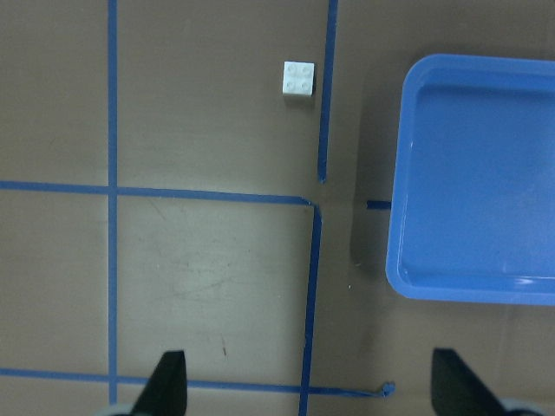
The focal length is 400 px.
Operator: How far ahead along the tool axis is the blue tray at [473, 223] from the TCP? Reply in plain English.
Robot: In the pointing direction, the distance still to close between the jaws and the blue tray at [473, 223] is 12.3 in.
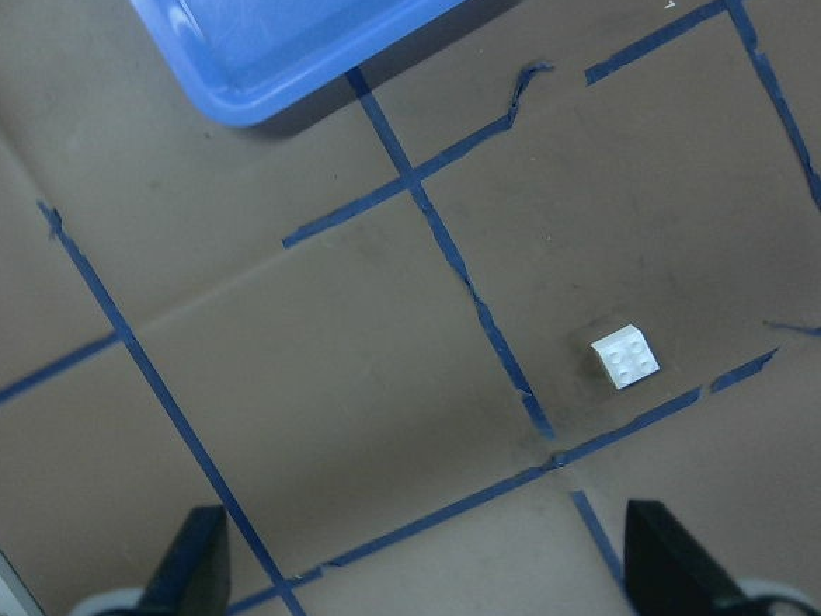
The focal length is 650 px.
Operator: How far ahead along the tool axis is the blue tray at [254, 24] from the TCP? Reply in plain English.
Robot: In the pointing direction, the distance still to close between the jaws and the blue tray at [254, 24] is 12.0 in.
